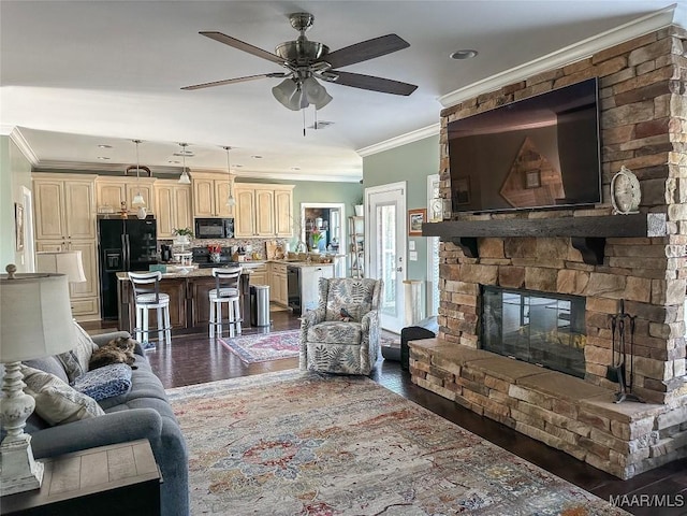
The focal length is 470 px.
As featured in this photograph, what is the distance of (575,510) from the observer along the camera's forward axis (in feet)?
8.21

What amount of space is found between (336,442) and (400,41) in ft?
8.57

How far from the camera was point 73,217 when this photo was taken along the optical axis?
791 centimetres

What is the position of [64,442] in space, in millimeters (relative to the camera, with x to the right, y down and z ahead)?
(-1206, 797, 2049)

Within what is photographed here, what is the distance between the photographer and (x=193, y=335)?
677 centimetres

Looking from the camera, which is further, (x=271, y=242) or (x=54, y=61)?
(x=271, y=242)

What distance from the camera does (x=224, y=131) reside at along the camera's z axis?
19.0 feet

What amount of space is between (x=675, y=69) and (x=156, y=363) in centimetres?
539

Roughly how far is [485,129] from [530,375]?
2015 mm

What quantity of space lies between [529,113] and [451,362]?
2.12 m

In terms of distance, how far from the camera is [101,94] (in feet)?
13.8

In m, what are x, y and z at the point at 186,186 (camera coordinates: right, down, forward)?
(-2.97, -1.35, 8.95)

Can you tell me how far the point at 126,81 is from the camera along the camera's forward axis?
386cm

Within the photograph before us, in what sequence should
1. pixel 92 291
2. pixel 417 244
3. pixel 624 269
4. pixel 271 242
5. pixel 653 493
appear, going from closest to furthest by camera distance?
pixel 653 493 < pixel 624 269 < pixel 417 244 < pixel 92 291 < pixel 271 242

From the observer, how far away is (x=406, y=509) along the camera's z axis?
255 cm

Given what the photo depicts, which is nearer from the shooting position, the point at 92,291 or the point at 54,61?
the point at 54,61

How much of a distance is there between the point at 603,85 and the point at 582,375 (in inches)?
80.7

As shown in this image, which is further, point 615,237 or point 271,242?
point 271,242

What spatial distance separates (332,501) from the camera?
2635mm

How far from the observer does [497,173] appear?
3916 mm

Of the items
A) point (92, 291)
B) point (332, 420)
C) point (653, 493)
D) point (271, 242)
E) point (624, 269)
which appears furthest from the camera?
point (271, 242)

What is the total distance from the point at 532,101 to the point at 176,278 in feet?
17.3

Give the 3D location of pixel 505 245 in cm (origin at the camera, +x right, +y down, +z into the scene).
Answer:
(139, -11, 407)
